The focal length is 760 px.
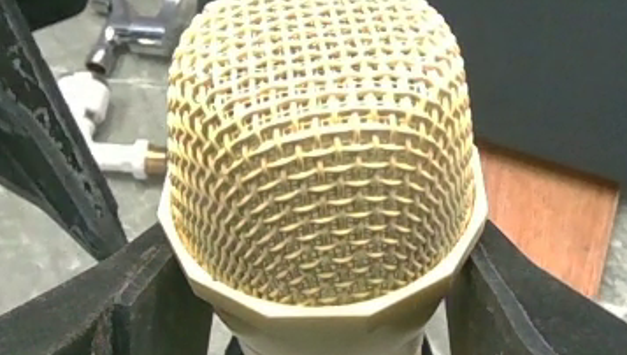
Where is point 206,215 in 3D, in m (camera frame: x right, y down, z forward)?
(-0.014, 0.005, 0.106)

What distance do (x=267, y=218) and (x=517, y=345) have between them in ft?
0.12

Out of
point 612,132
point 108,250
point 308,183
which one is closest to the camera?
point 308,183

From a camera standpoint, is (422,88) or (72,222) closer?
(422,88)

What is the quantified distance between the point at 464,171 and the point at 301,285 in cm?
2.8

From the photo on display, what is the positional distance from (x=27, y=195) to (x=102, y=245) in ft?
0.09

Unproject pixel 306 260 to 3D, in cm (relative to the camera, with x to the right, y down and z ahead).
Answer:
(-0.1, 1.1, 10.2)

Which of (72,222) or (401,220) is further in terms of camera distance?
(72,222)

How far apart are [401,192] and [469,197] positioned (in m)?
0.02

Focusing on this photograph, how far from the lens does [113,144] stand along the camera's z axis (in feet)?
1.78

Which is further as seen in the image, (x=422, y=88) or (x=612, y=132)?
(x=612, y=132)

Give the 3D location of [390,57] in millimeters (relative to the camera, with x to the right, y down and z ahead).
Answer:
(10, -16, 97)

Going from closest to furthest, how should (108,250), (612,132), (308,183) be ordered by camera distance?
(308,183)
(108,250)
(612,132)

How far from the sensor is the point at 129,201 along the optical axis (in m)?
0.54

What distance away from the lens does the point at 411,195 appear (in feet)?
0.33

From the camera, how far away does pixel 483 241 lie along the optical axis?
0.388 feet

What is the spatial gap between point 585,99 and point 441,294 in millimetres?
427

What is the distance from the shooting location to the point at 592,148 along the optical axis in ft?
1.70

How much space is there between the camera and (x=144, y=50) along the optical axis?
605 mm

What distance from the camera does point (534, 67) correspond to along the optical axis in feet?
1.63

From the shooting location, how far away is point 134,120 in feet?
1.90

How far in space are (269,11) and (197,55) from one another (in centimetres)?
1.1

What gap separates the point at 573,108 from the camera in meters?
0.51
